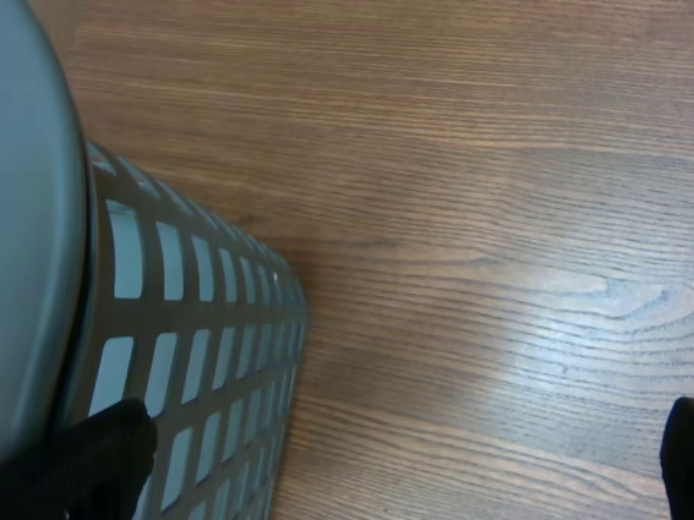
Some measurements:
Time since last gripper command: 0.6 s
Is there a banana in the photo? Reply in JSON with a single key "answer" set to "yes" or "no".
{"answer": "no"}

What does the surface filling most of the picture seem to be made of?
It seems to be made of wood, or something finished to look like wood.

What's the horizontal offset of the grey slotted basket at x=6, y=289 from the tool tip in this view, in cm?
5.8 cm to the left

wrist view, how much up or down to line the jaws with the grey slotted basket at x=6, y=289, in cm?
3.6 cm up

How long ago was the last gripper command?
0.6 s ago

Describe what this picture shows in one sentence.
A grey basket with rows of rectangular holes stands at the left on a brown wood-grain surface, with dark gripper tips at the lower edges of the view.

